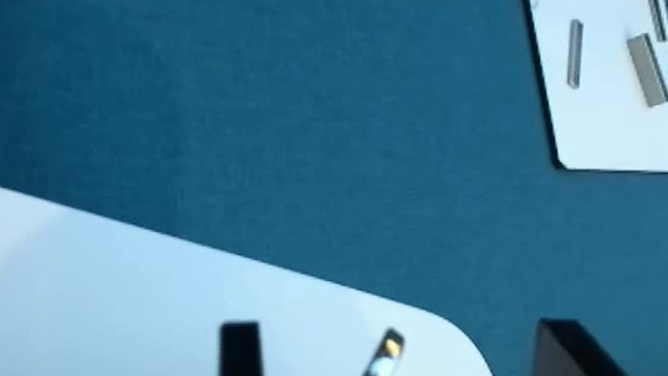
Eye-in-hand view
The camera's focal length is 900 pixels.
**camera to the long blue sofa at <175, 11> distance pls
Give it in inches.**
20.7 in

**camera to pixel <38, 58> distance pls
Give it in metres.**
0.464 m

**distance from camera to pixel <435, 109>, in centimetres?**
65.3 cm

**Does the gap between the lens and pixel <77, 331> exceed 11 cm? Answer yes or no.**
yes

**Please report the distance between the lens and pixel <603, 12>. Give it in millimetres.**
835 mm

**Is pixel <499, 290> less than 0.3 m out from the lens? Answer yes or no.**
no

